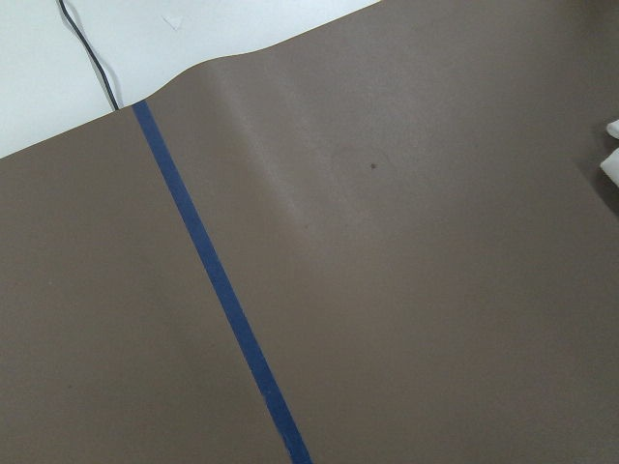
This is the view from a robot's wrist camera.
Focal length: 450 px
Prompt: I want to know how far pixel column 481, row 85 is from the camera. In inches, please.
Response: Close to 12.4 in.

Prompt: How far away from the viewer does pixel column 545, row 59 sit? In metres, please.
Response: Approximately 0.323 m.

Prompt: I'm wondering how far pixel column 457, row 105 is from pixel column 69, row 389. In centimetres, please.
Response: Around 30.1 cm.

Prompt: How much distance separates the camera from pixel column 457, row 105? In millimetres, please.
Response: The depth is 311 mm.

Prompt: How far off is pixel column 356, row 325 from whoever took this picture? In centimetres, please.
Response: 26.4 cm, roughly.

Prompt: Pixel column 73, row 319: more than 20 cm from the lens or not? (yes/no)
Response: Yes.

